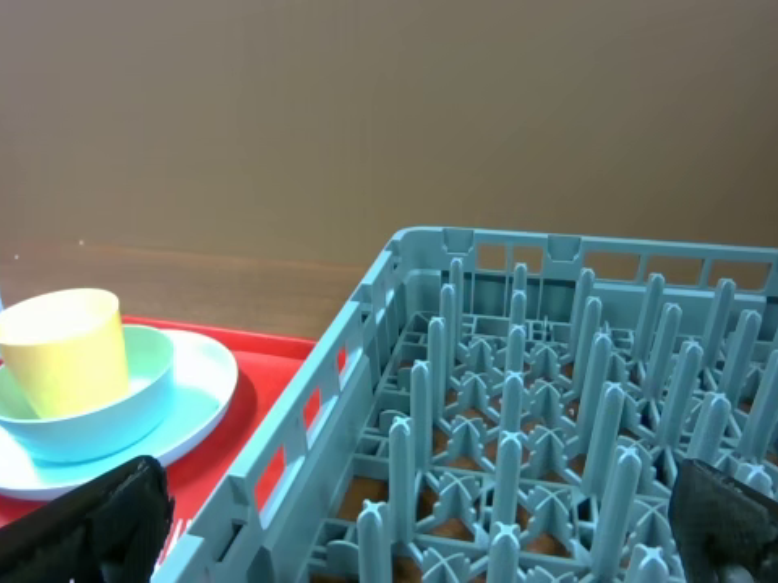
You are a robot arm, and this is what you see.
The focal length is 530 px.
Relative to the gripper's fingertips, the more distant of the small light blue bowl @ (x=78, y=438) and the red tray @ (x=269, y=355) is the red tray.
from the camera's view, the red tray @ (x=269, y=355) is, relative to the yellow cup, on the right.
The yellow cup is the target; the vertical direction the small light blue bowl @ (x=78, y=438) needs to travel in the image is up.
